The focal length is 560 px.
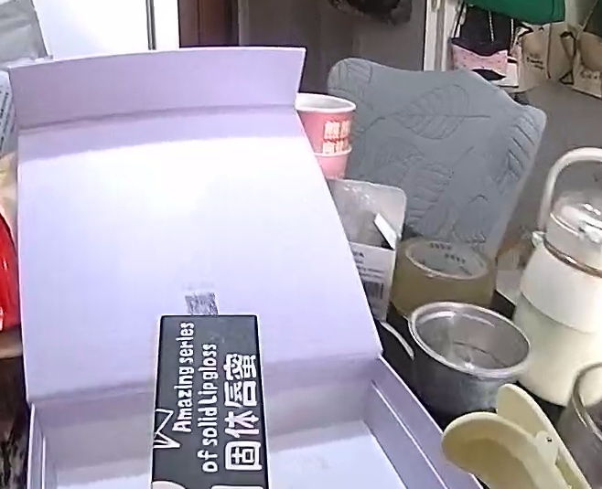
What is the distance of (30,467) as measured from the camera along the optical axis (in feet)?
0.780

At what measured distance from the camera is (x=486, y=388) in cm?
35.9

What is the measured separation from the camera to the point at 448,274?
0.542m

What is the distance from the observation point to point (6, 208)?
351mm

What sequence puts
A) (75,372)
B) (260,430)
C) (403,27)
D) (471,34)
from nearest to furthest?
(260,430) < (75,372) < (471,34) < (403,27)

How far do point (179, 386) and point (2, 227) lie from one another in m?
0.278

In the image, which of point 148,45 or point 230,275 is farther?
point 148,45

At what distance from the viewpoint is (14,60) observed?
46.6 centimetres

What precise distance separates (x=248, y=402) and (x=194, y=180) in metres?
0.286

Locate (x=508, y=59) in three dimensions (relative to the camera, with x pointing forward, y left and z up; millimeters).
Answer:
(1835, -742, 680)

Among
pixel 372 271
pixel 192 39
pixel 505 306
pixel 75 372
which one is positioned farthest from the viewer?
pixel 192 39

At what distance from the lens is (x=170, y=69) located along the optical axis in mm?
400

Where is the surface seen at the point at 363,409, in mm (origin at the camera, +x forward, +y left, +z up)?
(365, -44, -108)

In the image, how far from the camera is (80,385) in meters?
0.291

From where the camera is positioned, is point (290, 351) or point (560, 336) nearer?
point (290, 351)

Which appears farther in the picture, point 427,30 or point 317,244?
point 427,30

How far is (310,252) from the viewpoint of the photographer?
37.8 centimetres

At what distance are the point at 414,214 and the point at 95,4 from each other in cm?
61.2

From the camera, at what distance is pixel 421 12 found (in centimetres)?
189.2

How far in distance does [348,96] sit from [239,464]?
847mm

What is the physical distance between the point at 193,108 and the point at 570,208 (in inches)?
11.44

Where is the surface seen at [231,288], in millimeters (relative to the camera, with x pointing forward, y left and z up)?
(348, 44, -27)

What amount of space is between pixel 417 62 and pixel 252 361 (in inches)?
79.57
